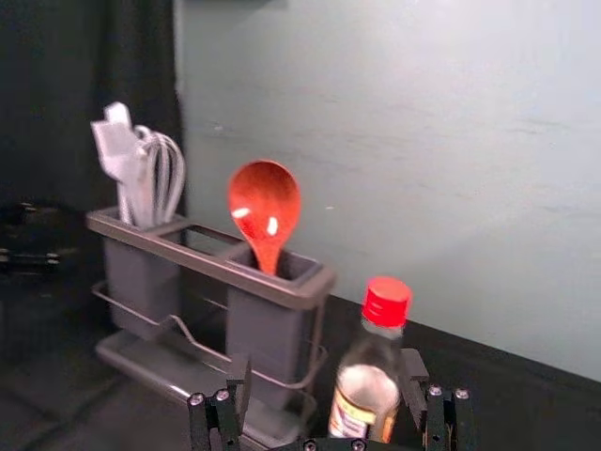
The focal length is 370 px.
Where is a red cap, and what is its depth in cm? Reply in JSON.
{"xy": [389, 296], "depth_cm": 23.9}
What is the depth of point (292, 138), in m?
0.86
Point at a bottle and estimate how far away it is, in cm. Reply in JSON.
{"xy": [366, 401], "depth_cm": 25.8}
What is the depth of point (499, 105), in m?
0.67
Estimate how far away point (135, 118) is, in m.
0.91
